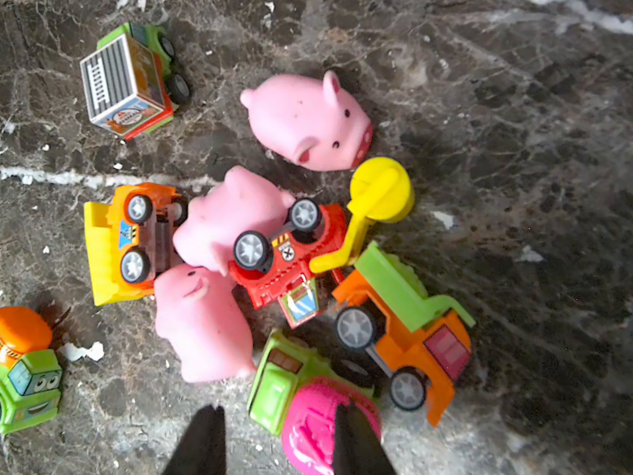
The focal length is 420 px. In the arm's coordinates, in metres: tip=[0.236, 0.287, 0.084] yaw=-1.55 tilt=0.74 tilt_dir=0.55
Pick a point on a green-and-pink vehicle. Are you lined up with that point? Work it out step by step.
Green-and-pink vehicle: pixel (301, 394)
Where the gripper would land if lowered straight down: (349, 359)
Error right in the image ≈ -0.010 m
Error up in the image ≈ -0.007 m
Image right, in the arm's axes = (cos(yaw), sin(yaw)) = (cos(-1.55), sin(-1.55)) = (0.021, -1.000)
Image up, in the arm's axes = (-sin(yaw), cos(yaw)) = (1.000, 0.021)
Move = error right · image right + error up · image up = -0.010 · (0.021, -1.000) + (-0.007) · (1.000, 0.021) = (-0.007, 0.010) m
New position = tip + move = (0.236, 0.287) + (-0.007, 0.010) = (0.229, 0.297) m
Length of the move = √((-0.007)² + 0.010²) = 0.012 m
Lined up (within 0.02 m)? 0.012 < 0.02, so yes
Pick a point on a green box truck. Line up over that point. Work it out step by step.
Green box truck: pixel (132, 79)
Where the gripper would land if lowered straight down: (349, 359)
Error right in the image ≈ -0.079 m
Error up in the image ≈ 0.099 m
Image right, in the arm's axes = (cos(yaw), sin(yaw)) = (cos(-1.55), sin(-1.55)) = (0.021, -1.000)
Image up, in the arm's axes = (-sin(yaw), cos(yaw)) = (1.000, 0.021)
Move = error right · image right + error up · image up = -0.079 · (0.021, -1.000) + 0.099 · (1.000, 0.021) = (0.097, 0.081) m
New position = tip + move = (0.236, 0.287) + (0.097, 0.081) = (0.333, 0.368) m
Length of the move = √(0.097² + 0.081²) = 0.126 m
Already lined up (within 0.02 m)? 0.126 ≥ 0.02, so no
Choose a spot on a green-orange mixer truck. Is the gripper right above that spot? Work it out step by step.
Green-orange mixer truck: pixel (14, 366)
Where the gripper would land if lowered straight down: (349, 359)
Error right in the image ≈ -0.153 m
Error up in the image ≈ -0.015 m
Image right, in the arm's axes = (cos(yaw), sin(yaw)) = (cos(-1.55), sin(-1.55)) = (0.021, -1.000)
Image up, in the arm's axes = (-sin(yaw), cos(yaw)) = (1.000, 0.021)
Move = error right · image right + error up · image up = -0.153 · (0.021, -1.000) + (-0.015) · (1.000, 0.021) = (-0.018, 0.153) m
New position = tip + move = (0.236, 0.287) + (-0.018, 0.153) = (0.218, 0.440) m
Length of the move = √((-0.018)² + 0.153²) = 0.154 m
Lined up (within 0.02 m)? 0.154 ≥ 0.02, so no
